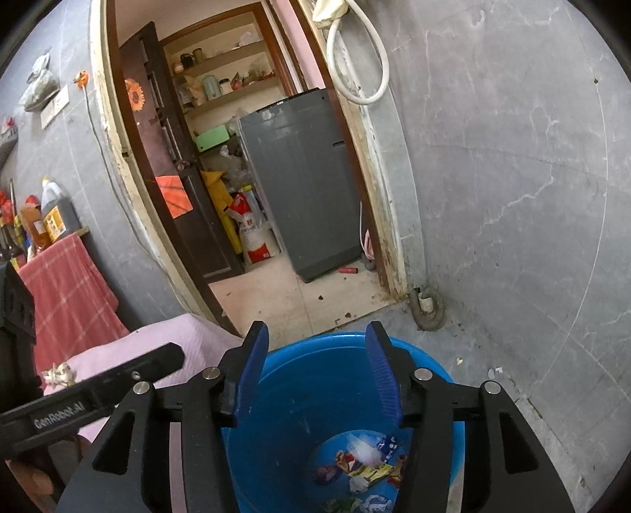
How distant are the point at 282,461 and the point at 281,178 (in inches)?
38.77

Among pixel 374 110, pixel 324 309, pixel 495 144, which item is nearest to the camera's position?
pixel 495 144

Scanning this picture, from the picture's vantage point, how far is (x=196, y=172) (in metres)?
1.291

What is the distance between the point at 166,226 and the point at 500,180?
3.050 ft

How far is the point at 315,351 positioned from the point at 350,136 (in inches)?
25.98

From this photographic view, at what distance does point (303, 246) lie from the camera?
3.807ft

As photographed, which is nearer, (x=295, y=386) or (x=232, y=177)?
(x=295, y=386)

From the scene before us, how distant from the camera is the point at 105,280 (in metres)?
0.623

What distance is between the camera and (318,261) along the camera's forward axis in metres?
1.212

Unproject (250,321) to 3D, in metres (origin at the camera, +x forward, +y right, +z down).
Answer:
(1.122, -0.315, 0.312)

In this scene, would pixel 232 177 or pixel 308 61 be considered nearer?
pixel 308 61

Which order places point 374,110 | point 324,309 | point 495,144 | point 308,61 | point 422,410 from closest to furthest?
point 422,410 < point 495,144 < point 374,110 < point 324,309 < point 308,61

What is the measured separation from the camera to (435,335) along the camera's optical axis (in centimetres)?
71.6

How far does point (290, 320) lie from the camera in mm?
1035

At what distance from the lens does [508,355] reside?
46.9cm

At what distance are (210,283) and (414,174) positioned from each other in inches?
57.06

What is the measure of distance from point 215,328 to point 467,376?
0.671 m

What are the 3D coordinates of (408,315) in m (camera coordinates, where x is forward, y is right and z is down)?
(0.839, 0.343, 0.215)

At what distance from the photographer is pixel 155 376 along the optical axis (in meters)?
0.107

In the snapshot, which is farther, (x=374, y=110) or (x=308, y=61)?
(x=308, y=61)

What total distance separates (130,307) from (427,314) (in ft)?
3.528

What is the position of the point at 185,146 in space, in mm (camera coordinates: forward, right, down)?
(1230, -791, -676)

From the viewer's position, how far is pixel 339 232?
117.3 centimetres
